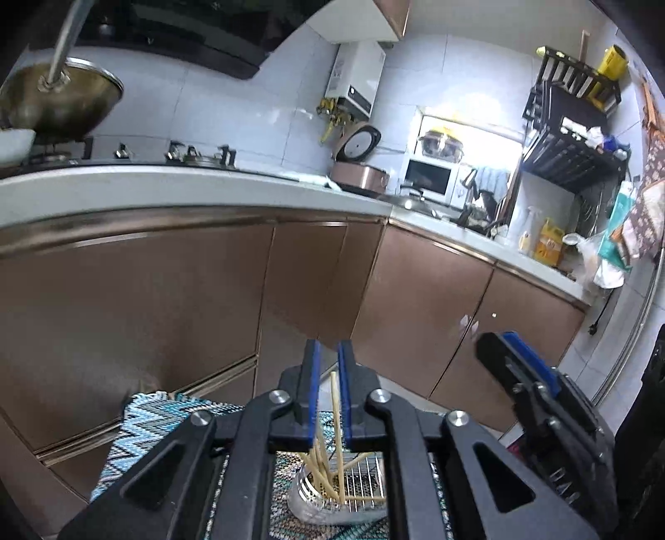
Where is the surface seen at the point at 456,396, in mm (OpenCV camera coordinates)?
(548, 502, 918)

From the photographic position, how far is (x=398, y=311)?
100.3cm

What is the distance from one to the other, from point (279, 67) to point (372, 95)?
0.65m

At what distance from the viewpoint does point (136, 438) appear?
0.764ft

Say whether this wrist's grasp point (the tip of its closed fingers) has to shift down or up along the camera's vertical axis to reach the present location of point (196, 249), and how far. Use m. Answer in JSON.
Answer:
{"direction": "up", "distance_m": 0.078}

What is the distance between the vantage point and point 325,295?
76.4 centimetres

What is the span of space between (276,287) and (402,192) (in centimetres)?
74.7

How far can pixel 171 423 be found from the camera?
28.7 centimetres

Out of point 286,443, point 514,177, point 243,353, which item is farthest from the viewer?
point 514,177

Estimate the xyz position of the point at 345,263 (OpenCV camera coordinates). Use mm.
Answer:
(49, -52, 791)

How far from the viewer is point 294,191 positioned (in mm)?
454

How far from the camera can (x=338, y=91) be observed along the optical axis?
106.9 centimetres

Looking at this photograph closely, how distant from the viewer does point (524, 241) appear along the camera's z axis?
103.3 cm

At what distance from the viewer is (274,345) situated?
625mm

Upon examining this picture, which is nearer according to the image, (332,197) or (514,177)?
(332,197)

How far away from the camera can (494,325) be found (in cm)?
80.3

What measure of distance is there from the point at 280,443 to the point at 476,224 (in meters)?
1.41

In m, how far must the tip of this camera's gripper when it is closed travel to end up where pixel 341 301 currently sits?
0.77

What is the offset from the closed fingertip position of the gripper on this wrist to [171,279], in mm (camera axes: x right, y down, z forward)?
(-225, -35, 184)

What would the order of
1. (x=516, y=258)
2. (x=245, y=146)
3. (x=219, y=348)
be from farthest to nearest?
(x=245, y=146) > (x=516, y=258) > (x=219, y=348)

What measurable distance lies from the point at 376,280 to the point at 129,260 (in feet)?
2.95

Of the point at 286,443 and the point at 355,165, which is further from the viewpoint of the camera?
the point at 355,165

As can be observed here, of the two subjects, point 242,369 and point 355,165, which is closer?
point 242,369

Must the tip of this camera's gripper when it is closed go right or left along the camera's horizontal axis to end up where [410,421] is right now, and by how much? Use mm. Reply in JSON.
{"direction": "right", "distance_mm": 26}

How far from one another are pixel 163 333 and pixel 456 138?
160.9 cm

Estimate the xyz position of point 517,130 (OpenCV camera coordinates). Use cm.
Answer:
(111.4, -88.3, 100.1)

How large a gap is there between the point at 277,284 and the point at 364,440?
49.2 centimetres
